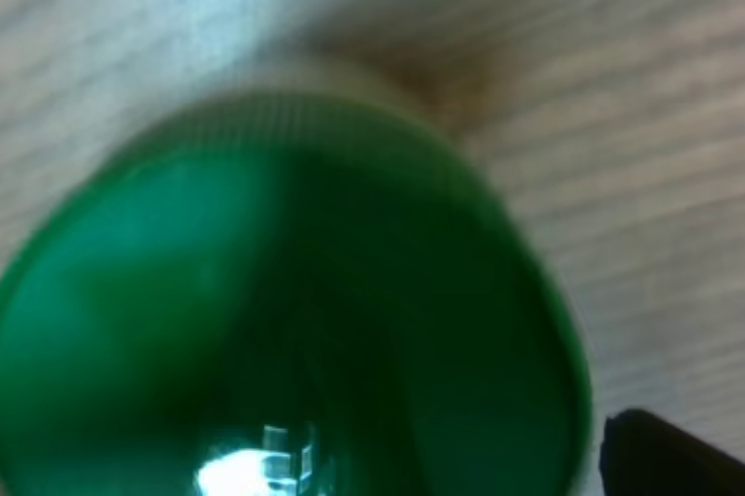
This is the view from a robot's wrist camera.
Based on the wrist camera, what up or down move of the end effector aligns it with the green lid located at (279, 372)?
Up 2.8 cm.
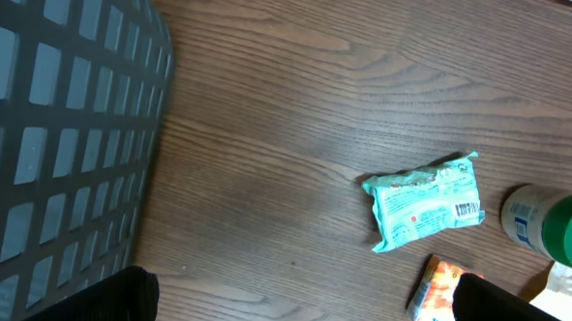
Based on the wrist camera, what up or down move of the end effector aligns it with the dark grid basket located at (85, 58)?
Up 5.6 cm.
